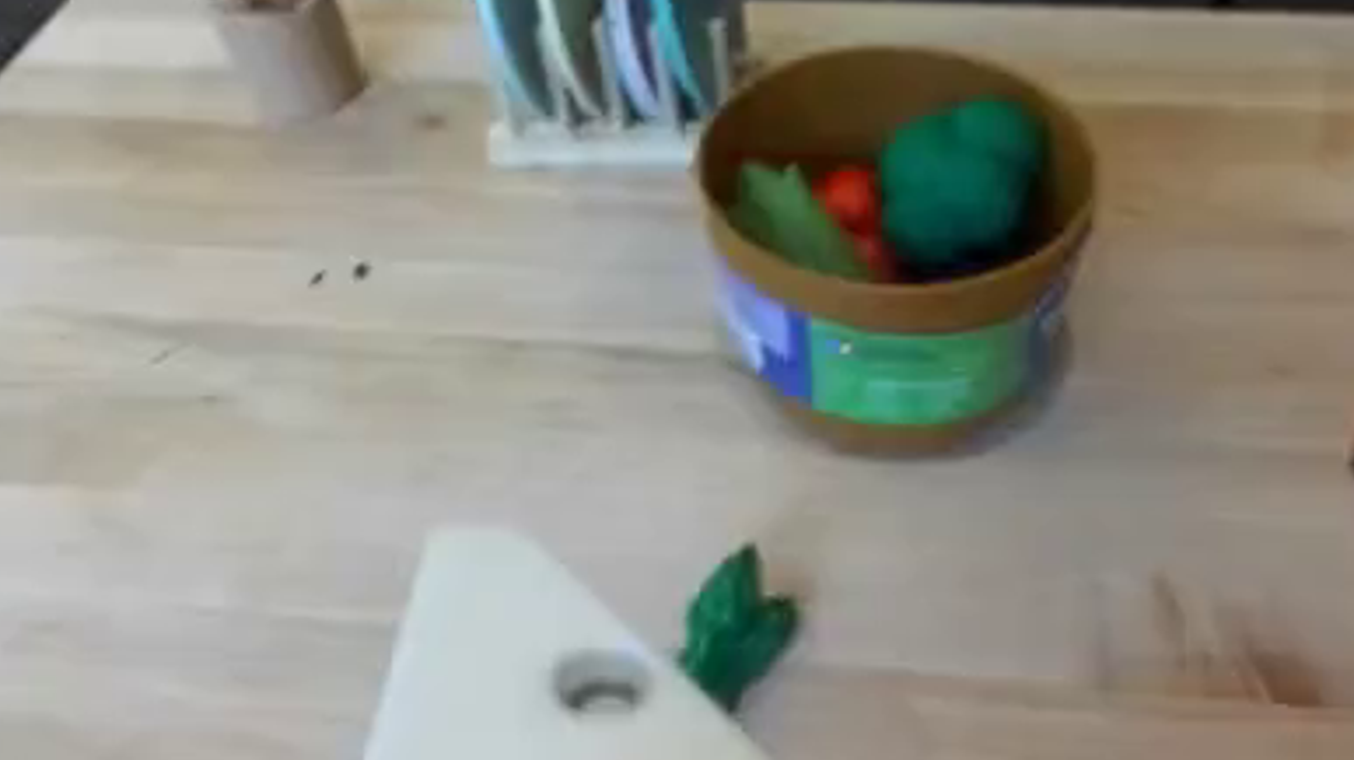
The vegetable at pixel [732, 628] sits forty centimetres from the camera.
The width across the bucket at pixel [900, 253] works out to twelve centimetres.
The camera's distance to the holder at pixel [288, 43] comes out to sixty-one centimetres.
